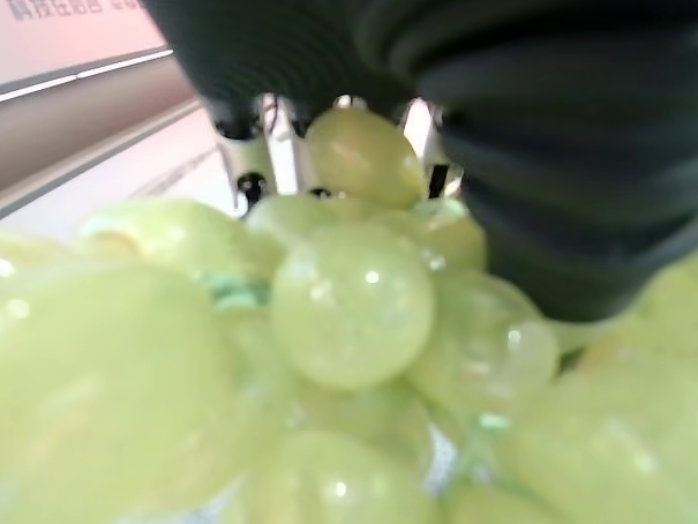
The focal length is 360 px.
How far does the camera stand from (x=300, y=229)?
0.344 ft

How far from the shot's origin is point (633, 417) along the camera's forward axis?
0.079 meters

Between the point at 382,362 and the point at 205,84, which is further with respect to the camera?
the point at 382,362

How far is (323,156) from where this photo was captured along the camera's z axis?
3.57 inches

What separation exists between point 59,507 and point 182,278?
0.054 m

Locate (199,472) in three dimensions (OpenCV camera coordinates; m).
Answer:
(-0.037, 0.053, 0.087)

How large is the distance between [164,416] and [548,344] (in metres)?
0.092

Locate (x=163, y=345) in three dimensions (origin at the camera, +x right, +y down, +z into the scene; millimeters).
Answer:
(-44, 20, 84)

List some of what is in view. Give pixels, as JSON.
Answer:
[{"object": "grapes", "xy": [342, 304]}]

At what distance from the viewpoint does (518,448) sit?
8.7cm

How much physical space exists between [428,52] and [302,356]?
0.071 meters

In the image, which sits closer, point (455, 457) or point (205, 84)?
point (205, 84)

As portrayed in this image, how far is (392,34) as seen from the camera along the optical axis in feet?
0.213

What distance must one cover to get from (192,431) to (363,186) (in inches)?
2.92

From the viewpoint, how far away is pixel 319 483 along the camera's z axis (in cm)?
8.5

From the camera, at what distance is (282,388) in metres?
0.096

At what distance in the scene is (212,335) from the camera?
91mm
